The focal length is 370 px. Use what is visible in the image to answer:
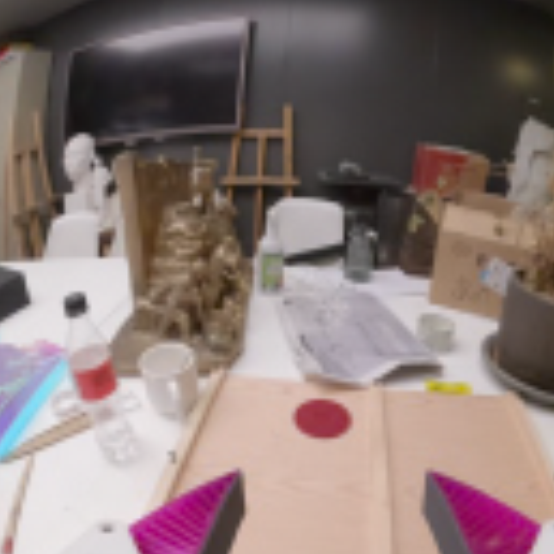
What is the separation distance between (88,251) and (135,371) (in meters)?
1.477

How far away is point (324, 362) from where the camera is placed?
0.667 meters

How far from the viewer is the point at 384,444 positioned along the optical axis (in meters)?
0.468

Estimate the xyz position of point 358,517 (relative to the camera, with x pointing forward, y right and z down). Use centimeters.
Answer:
(37.3, 9.0, 28.5)

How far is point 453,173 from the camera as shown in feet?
6.498

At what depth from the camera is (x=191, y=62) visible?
220.1cm

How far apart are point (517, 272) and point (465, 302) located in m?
0.271

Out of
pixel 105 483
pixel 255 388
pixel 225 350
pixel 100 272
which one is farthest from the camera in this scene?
pixel 100 272

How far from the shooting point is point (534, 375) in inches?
21.79

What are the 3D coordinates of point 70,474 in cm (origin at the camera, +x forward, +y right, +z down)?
(42.4, -31.3, 26.2)

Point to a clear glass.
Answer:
(169, 380)

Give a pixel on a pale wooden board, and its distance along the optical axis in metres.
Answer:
[328,538], 0.347 metres

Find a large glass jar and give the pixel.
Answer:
(362,255)

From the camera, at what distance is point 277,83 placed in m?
2.293

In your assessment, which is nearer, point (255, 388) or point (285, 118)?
point (255, 388)

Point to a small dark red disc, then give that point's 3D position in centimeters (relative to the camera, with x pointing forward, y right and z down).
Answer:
(324,414), at (55.3, 7.0, 21.2)

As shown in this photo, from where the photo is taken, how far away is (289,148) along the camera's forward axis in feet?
7.820

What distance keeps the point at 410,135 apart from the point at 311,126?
2.174ft

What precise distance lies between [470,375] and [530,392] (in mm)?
137

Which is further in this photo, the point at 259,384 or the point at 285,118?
the point at 285,118

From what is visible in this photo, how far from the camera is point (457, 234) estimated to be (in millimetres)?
875
